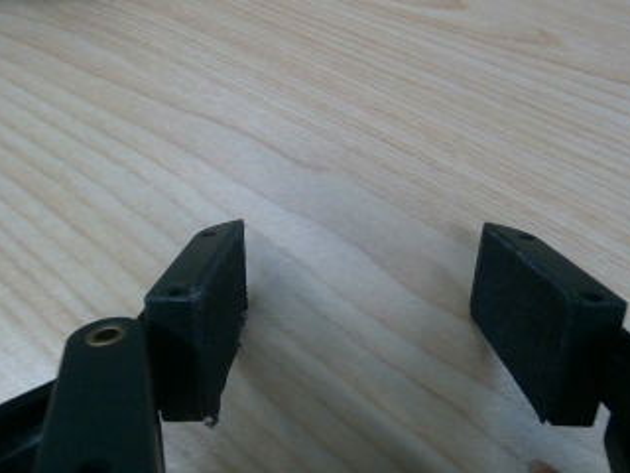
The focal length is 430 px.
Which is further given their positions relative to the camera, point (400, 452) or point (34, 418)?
point (400, 452)

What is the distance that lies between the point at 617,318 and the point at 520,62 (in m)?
0.12

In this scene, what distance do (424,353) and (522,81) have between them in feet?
0.33

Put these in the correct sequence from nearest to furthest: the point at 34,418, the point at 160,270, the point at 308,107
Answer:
the point at 34,418, the point at 160,270, the point at 308,107

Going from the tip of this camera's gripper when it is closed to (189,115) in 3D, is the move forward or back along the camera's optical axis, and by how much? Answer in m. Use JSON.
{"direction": "forward", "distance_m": 0.025}

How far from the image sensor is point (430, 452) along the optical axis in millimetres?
92

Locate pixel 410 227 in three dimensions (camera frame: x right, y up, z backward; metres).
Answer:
(0.026, 0.002, -0.117)

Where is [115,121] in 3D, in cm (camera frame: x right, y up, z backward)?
(-6.4, 3.7, -13.6)

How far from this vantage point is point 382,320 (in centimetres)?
10.5

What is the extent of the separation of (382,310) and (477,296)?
2.3 centimetres

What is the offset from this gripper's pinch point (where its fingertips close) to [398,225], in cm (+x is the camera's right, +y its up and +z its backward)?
(1.3, 0.9, -0.5)

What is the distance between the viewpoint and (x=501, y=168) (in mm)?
126

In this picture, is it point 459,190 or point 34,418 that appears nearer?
point 34,418

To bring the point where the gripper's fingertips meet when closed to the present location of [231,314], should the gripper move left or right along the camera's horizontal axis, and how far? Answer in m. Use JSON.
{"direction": "left", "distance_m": 0.026}

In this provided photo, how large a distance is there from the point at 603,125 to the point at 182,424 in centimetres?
14.8

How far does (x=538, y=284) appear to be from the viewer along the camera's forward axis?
0.07 metres

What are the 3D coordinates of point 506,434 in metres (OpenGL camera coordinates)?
(0.042, -0.044, -0.093)

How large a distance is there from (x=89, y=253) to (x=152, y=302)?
0.06 metres

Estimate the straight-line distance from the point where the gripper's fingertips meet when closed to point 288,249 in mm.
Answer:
17

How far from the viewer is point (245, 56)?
0.15 m

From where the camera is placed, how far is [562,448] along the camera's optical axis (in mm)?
92

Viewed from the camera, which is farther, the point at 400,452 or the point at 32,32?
the point at 32,32

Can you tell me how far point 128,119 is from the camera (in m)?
0.14

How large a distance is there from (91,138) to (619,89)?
0.564 ft

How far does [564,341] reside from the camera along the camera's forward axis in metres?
0.06

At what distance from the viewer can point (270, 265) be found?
11.3 centimetres

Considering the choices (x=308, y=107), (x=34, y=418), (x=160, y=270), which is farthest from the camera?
(x=308, y=107)
